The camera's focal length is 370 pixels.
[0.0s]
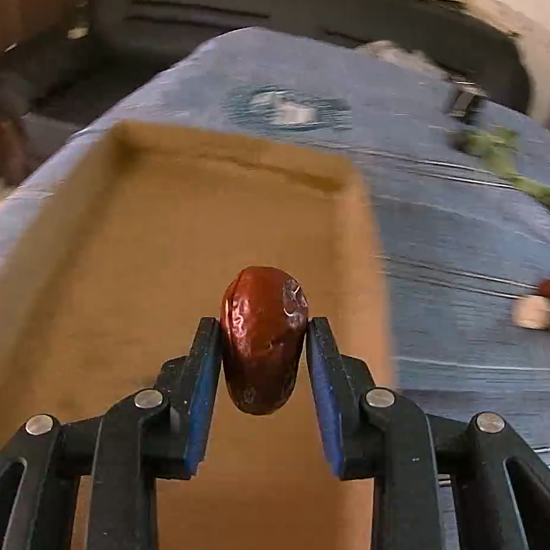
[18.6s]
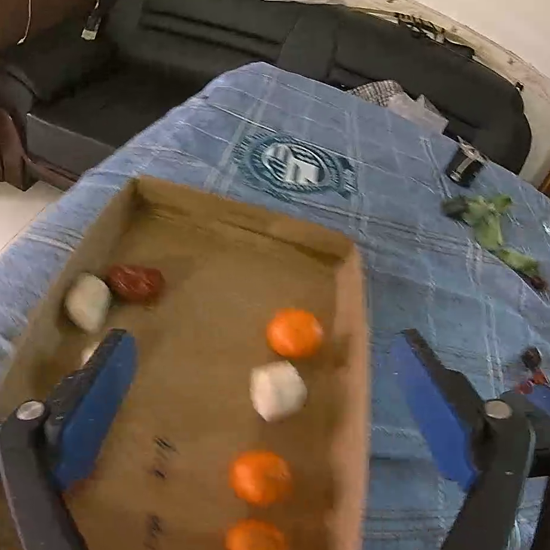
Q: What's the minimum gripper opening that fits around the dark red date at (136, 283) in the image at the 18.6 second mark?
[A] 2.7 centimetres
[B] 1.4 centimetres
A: [A] 2.7 centimetres
